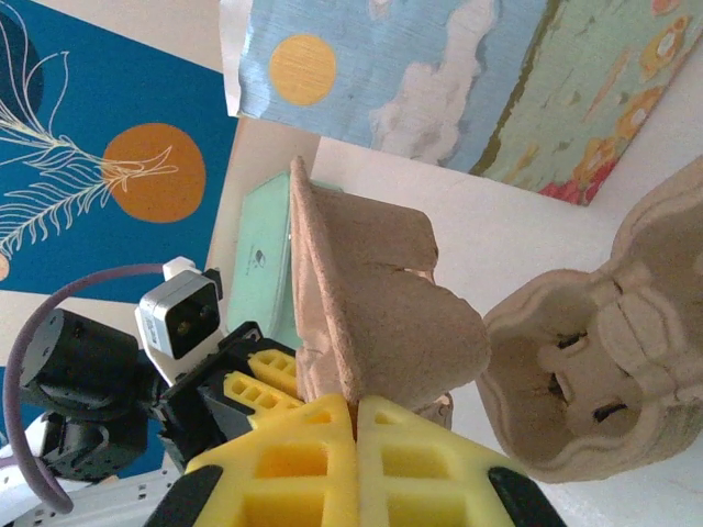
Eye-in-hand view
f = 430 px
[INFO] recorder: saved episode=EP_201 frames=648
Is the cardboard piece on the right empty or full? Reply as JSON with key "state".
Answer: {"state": "empty"}
What depth would a depth sensor at the camera report for the spot at (673,299)? Tell me briefly.
Answer: The spot at (673,299) sits about 0.196 m away.
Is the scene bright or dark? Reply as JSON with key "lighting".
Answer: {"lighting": "bright"}
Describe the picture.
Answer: Yellow gripper fingers are at a brown molded cardboard piece, with another cardboard piece to the right, a second robot arm with a small camera to the left, and colorful artwork behind.
Could you estimate how far the spot at (446,258) is from the camera? Tell me briefly.
Answer: That's 0.443 m.
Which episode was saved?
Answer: The saved episode was EP_201.
